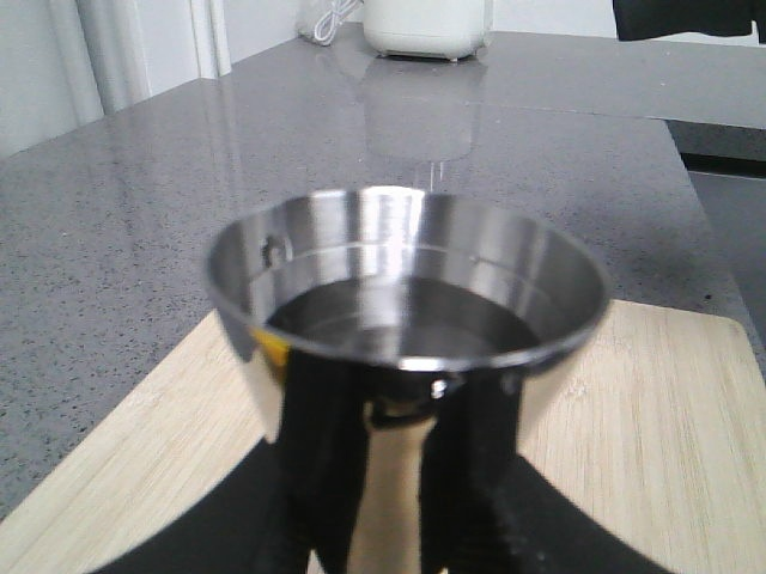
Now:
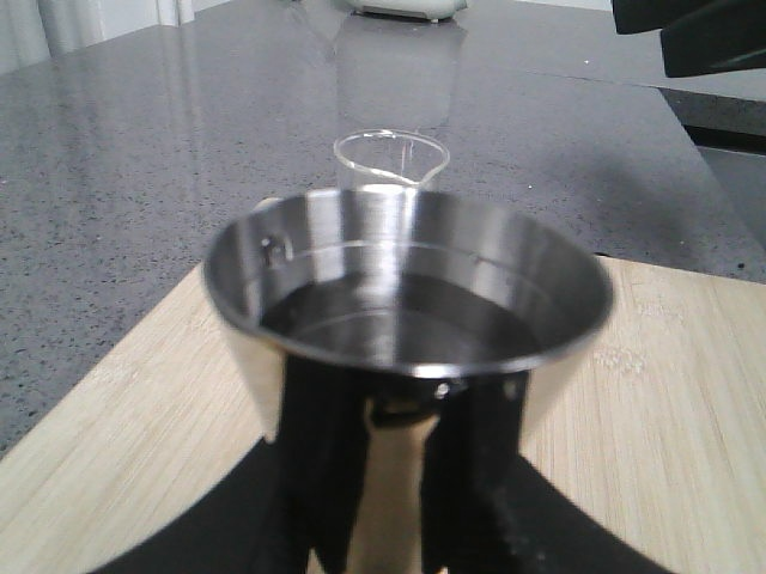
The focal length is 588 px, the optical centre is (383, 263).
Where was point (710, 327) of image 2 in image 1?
[654, 355]
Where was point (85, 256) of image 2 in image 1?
[128, 298]
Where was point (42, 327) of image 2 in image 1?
[92, 359]
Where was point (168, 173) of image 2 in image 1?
[200, 222]
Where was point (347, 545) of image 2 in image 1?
on the gripper
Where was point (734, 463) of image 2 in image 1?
[647, 473]
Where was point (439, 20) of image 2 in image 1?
[459, 59]
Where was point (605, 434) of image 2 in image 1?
[539, 448]
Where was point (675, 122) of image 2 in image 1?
[674, 155]
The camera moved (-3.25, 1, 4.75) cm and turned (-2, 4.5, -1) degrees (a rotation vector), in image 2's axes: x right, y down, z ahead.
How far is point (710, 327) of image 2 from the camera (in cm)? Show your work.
Match in image 1: (654, 355)
Lens distortion: small
With the camera's turn undone = (654, 355) rotated by (2, -4.5, 1) degrees = (597, 336)
Parallax in x = 597 - 710 = -113 px
Pixels from centre = 597 - 383 = 214 px
Depth = (focal length × move right - pixels from centre × move ahead) / parallax = (588 × (-3.25) - 214 × 4.75) / (-113) = (-1911 - 1016.5) / (-113) = -2927.5 / (-113) = 25.9 cm
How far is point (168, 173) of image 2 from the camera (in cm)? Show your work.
Match in image 1: (200, 222)
Lens distortion: small
With the camera's turn undone = (200, 222) rotated by (2, -4.5, 1) degrees = (148, 196)
Parallax in y = 196 - 173 = 23 px
Pixels from centre = 196 - 263 = -67 px
Depth = (focal length × move down - pixels from centre × move ahead) / parallax = (588 × 1 - (-67) × 4.75) / 23 = (588 - (-318.25)) / 23 = 906.25 / 23 = 39.4 cm
